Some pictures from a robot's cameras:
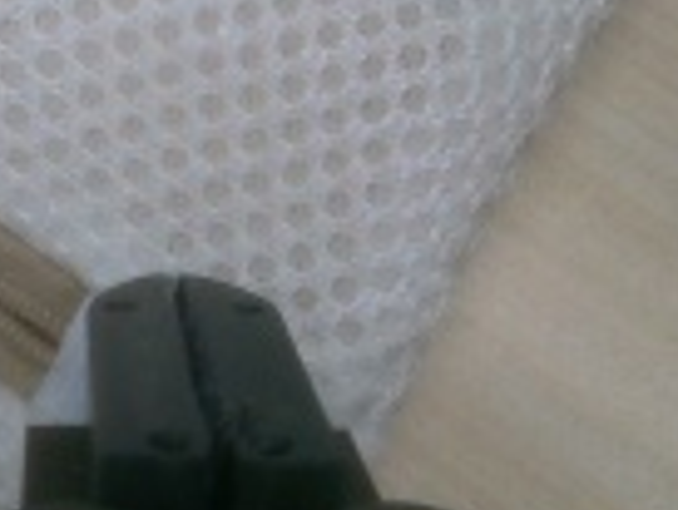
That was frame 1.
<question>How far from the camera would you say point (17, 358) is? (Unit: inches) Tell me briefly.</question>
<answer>Maybe 3.6 inches.</answer>
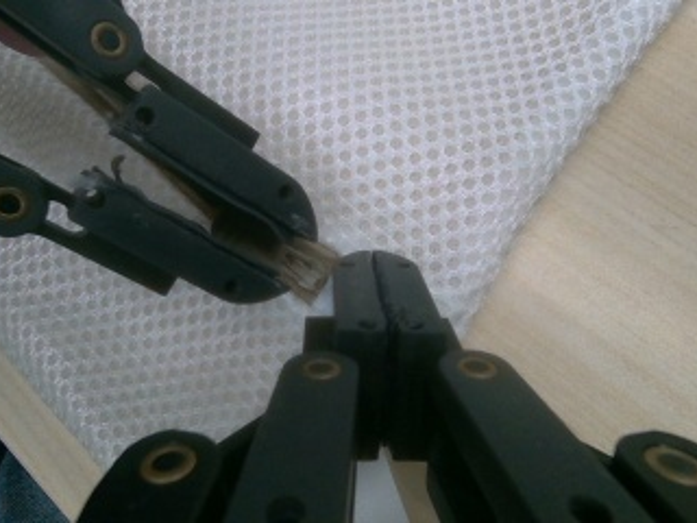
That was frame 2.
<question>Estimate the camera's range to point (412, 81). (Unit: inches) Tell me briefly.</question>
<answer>Depth: 4.8 inches.</answer>
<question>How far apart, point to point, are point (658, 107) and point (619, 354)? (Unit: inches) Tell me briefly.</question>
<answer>Approximately 2.4 inches.</answer>
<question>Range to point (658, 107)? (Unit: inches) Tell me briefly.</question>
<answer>It's roughly 4.6 inches from the lens.</answer>
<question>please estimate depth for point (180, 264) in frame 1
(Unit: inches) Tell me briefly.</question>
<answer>It's about 3.8 inches away.</answer>
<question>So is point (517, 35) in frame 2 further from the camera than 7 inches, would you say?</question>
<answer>no</answer>
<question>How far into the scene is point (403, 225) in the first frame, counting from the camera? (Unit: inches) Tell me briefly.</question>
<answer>3.9 inches from the camera.</answer>
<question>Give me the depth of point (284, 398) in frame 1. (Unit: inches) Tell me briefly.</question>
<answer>I'd estimate 3.1 inches.</answer>
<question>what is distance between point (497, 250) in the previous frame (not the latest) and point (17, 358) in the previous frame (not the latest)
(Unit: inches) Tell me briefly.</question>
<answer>Around 2.0 inches.</answer>
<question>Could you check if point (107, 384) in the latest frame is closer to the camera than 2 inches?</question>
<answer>no</answer>
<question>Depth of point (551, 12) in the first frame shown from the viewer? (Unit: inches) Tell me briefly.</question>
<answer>Depth: 4.2 inches.</answer>
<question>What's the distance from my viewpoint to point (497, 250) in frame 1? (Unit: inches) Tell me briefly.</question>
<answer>Roughly 4.7 inches.</answer>
